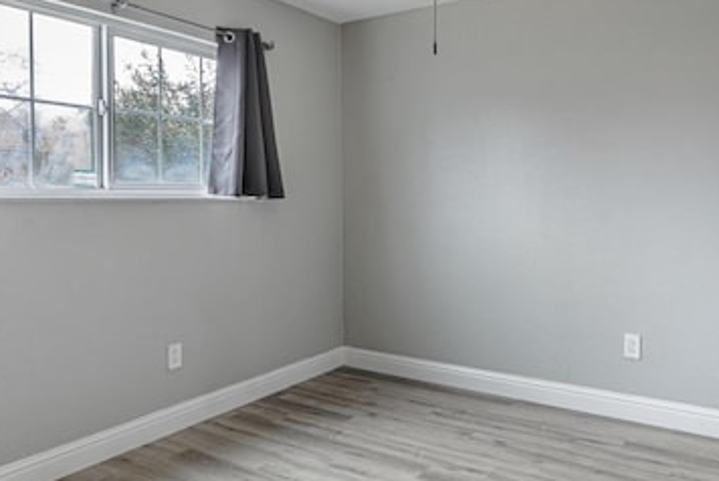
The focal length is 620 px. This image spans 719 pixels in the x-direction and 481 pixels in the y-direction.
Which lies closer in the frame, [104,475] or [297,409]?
[104,475]

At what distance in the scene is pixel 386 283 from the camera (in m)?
4.03

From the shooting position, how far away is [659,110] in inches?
118

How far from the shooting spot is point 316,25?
12.8 feet

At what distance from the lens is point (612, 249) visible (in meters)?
3.18

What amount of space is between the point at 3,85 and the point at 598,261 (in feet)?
9.42

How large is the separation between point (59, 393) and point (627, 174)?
284cm

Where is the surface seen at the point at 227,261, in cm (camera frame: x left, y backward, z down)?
(71, -338, 11)

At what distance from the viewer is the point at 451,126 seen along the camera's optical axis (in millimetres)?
3684

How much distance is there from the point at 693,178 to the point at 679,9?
84cm

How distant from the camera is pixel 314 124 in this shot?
3.93 meters

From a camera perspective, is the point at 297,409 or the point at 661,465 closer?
the point at 661,465

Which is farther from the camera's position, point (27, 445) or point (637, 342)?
point (637, 342)

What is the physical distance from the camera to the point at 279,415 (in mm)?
3365

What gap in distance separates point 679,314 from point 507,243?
0.95m

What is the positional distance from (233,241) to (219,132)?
60cm

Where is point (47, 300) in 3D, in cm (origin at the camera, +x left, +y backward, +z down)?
(127, -259, 24)

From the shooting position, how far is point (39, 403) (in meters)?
2.59

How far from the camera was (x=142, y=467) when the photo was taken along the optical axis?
9.05ft

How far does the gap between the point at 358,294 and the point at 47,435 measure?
2.05 metres

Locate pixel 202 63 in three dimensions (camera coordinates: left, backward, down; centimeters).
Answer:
(83, -325, -95)
